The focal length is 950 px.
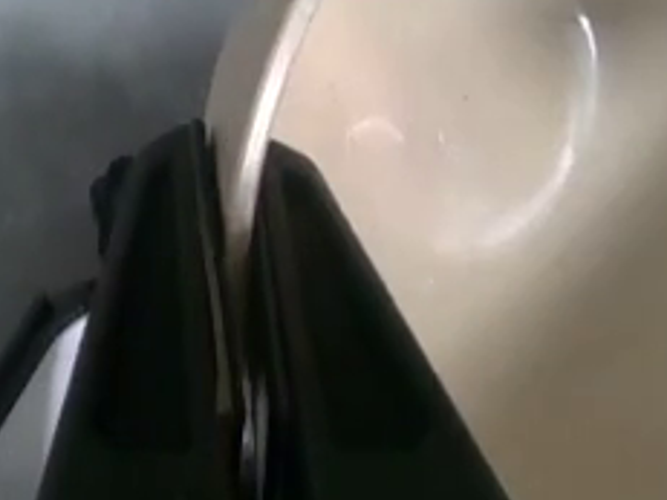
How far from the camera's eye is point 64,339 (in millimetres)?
400

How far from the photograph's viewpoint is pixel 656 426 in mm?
186

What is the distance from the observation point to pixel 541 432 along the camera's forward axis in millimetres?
186

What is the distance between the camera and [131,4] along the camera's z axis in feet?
1.909

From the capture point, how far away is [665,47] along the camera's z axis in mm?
190

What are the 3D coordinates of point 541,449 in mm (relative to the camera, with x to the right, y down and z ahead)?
(37, 36, 183)

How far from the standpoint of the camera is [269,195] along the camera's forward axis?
0.340 ft

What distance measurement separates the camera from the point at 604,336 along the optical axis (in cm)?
19.3

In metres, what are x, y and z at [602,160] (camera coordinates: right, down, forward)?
(0.051, -0.018, 0.196)

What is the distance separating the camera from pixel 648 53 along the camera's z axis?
0.628ft

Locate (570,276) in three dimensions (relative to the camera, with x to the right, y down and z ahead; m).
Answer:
(0.045, 0.005, 0.196)

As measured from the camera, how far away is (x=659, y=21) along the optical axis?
7.43 inches
